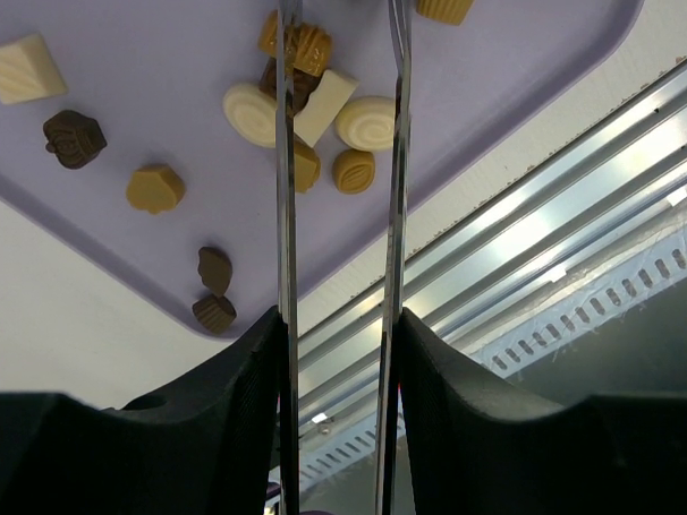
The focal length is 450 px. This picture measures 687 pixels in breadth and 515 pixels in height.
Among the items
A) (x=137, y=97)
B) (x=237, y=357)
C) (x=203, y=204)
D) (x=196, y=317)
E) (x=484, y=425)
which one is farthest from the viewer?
(x=196, y=317)

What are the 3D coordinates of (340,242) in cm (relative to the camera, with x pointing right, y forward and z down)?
(-0.2, 26.8, -0.9)

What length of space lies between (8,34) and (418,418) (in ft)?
0.824

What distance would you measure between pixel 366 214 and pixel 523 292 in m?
0.120

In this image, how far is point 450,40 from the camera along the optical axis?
0.212 meters

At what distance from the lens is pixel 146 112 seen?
22.9 cm

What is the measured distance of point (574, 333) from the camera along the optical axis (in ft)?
1.011

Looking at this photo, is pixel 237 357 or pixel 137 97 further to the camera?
pixel 137 97

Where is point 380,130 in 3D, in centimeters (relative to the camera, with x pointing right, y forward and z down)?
(1.8, 22.2, -6.3)

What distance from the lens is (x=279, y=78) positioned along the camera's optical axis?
0.688 feet

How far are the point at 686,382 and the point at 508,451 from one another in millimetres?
382

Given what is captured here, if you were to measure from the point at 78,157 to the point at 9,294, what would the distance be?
129mm

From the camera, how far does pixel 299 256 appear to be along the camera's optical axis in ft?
0.895

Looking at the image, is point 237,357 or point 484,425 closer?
point 484,425

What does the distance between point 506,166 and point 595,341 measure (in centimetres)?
15.6

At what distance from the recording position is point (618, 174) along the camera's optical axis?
24.9 cm

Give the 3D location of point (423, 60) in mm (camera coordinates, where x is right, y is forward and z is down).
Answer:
(39, 217, -96)

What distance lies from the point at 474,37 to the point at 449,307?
163 mm

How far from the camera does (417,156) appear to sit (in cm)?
24.2

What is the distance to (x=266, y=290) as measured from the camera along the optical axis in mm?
286

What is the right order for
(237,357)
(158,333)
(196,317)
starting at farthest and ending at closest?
(158,333) → (196,317) → (237,357)

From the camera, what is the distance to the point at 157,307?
0.920 ft
